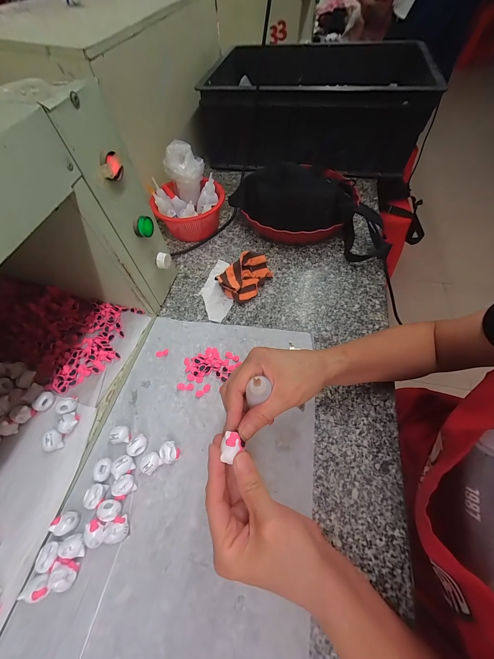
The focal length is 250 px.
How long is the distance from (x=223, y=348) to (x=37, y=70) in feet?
1.595

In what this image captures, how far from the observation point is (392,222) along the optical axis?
0.951 meters

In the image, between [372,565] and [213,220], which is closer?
[372,565]

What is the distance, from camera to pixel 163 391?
371 millimetres

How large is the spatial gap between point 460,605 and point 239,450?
0.682 feet

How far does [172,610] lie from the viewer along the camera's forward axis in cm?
25.1

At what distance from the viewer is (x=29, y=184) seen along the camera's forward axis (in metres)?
0.208

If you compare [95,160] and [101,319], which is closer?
[95,160]

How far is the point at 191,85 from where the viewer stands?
559mm

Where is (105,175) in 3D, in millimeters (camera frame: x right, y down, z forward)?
(-157, -171, 277)

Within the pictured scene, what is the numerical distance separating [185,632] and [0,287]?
539 millimetres

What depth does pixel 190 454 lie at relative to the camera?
326mm

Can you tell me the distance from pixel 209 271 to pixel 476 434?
44.3 cm

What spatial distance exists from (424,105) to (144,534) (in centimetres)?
89.1

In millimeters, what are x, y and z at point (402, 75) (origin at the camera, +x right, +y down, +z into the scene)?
(428, -700, 686)

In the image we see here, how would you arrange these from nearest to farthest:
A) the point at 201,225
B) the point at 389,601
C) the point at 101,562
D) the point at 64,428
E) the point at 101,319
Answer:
the point at 389,601 < the point at 101,562 < the point at 64,428 < the point at 101,319 < the point at 201,225

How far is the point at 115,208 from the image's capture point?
1.003 ft

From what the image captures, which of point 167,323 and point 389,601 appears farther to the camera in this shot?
point 167,323

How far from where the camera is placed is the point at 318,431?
13.15 inches

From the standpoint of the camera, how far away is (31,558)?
269 millimetres

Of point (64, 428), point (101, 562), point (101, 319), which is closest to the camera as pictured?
point (101, 562)

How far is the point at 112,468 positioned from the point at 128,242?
0.955ft

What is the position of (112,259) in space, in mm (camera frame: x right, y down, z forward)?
(-174, -91, 324)
